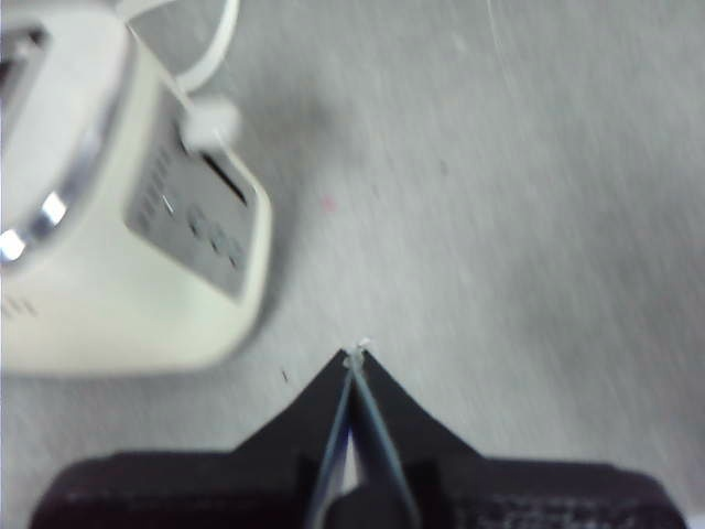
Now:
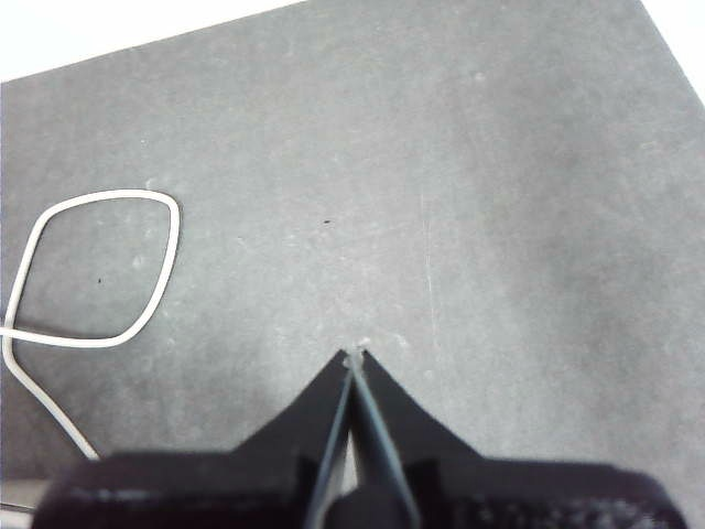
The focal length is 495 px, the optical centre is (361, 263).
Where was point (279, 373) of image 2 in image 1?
[333, 85]
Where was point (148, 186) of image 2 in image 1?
out of view
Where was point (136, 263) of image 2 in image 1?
[196, 29]
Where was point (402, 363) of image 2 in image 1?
[459, 54]
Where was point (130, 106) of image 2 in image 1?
out of view
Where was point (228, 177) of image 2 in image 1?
out of view
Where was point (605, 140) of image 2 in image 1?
out of view
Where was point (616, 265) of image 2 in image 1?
out of view
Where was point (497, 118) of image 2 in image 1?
out of view
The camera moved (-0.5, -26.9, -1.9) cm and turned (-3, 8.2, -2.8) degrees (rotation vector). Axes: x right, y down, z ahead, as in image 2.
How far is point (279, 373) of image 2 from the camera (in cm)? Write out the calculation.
Same point in image 1: (333, 85)
Lens distortion: small
Corrected for the turn = (333, 85) rotated by (3, -8.2, 2.8) degrees = (269, 49)
Shift in y = 49 - 373 = -324 px
Pixels from centre = 49 - 263 = -214 px
Depth = (focal length * move down - pixels from centre * move ahead) / shift = (495 * (-26.9) - (-214) * (-1.9)) / (-324) = (-13315.5 - 406.6) / (-324) = -13722.1 / (-324) = 42.4 cm
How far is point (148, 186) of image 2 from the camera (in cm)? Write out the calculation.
Same point in image 1: out of view, so can't triangulate
Depth by eye ~ 50.8 cm
